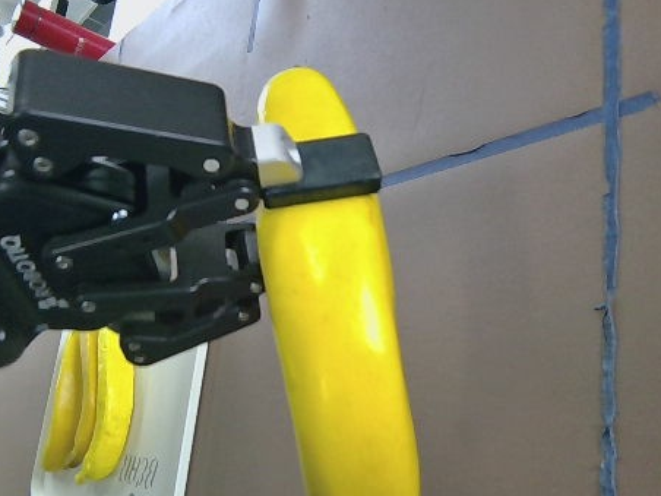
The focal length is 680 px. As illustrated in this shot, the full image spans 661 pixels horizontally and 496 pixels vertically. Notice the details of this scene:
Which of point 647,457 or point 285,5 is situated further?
point 285,5

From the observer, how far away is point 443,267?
1.460 ft

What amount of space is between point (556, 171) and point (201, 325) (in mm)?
239

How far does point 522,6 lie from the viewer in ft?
1.497

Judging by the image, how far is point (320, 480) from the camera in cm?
22.8

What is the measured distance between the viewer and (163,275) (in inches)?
9.71

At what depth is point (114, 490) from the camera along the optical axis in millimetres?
704

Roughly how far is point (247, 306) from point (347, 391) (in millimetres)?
60

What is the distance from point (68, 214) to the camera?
22.2 centimetres

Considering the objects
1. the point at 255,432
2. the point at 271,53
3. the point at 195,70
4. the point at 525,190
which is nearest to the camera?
the point at 525,190

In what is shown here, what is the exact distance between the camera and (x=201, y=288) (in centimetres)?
25.0

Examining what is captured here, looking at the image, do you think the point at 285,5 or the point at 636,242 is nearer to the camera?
the point at 636,242

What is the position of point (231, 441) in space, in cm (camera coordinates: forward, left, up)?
(56.9, 8.4, -16.5)

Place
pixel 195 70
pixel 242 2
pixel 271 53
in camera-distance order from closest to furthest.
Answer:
pixel 271 53
pixel 242 2
pixel 195 70

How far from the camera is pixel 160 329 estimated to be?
26.2cm

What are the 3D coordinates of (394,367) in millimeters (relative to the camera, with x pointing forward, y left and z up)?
(228, -21, -40)

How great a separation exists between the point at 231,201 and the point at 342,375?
69 mm

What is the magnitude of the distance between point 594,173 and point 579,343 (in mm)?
95

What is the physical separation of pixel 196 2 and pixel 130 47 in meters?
0.206

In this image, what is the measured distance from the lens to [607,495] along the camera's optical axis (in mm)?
328

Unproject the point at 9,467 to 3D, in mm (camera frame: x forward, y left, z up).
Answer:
(973, 477, -326)

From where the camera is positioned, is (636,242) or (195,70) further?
(195,70)

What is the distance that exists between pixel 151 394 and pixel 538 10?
51.2 centimetres
